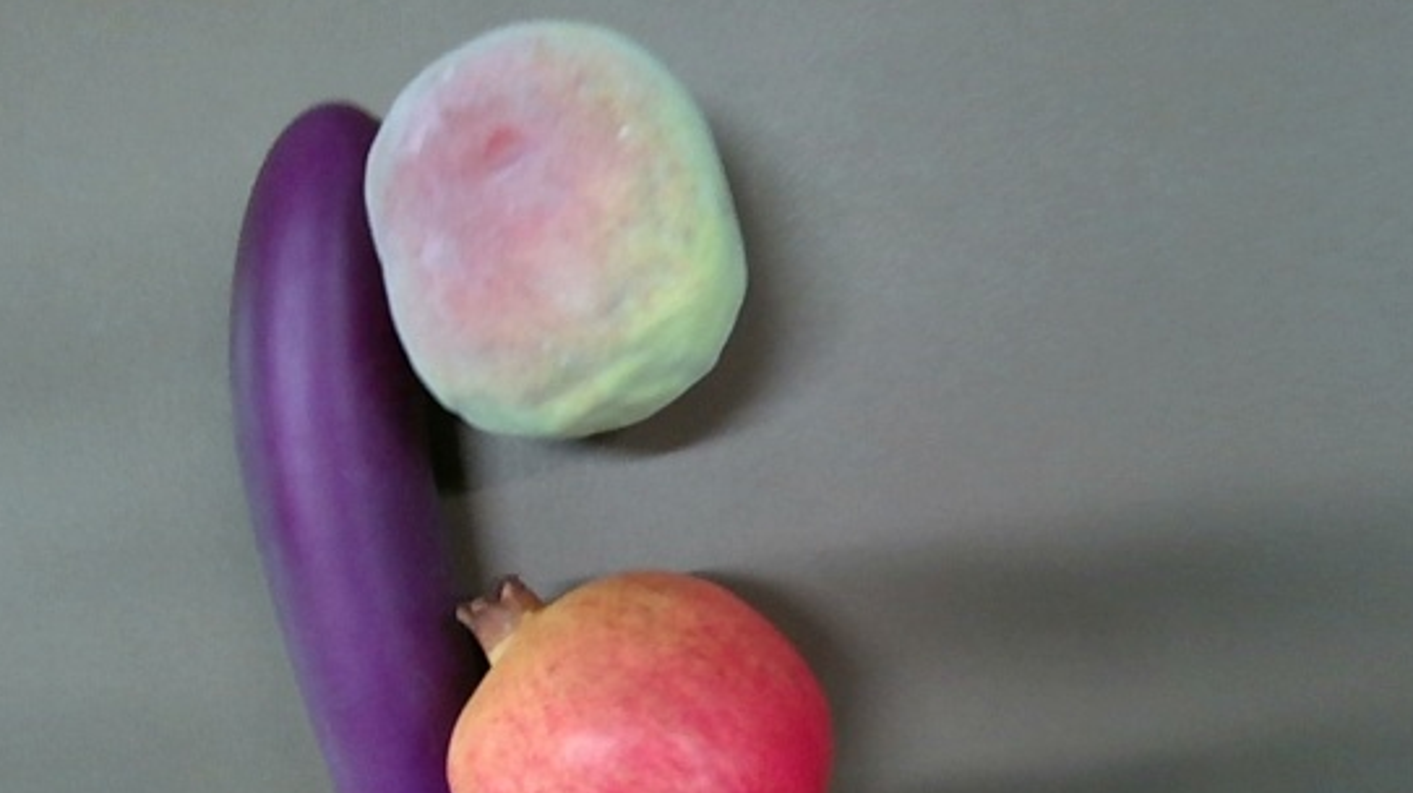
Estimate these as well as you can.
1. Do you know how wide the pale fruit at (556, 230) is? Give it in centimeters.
6.4
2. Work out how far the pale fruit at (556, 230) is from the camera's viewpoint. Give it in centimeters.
17.0
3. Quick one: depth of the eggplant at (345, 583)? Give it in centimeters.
21.6
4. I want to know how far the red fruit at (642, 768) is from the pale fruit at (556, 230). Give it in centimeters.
9.5
